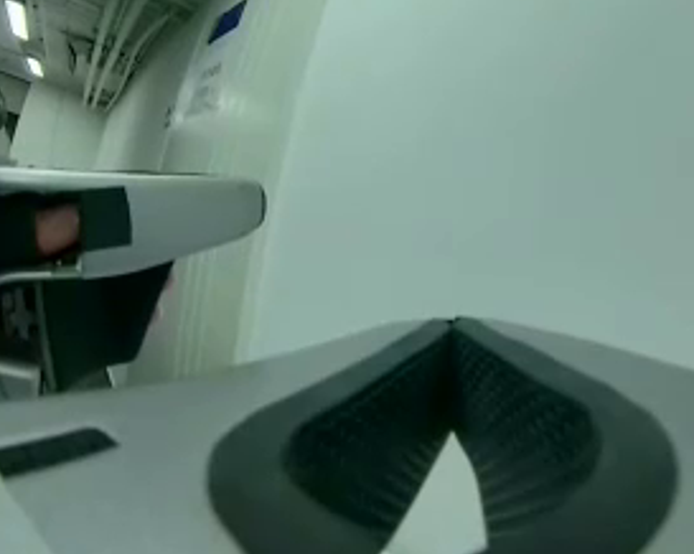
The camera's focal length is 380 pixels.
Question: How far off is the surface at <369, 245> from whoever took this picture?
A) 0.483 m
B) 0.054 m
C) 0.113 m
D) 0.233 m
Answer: A

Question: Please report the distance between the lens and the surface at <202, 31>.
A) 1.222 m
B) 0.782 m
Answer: A

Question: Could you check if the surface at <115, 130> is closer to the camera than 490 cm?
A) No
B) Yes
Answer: B

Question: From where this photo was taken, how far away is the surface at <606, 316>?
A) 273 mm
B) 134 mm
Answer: A

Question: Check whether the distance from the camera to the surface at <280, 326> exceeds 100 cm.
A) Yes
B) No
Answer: B

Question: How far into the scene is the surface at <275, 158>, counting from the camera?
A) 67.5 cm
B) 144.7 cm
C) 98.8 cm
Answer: A

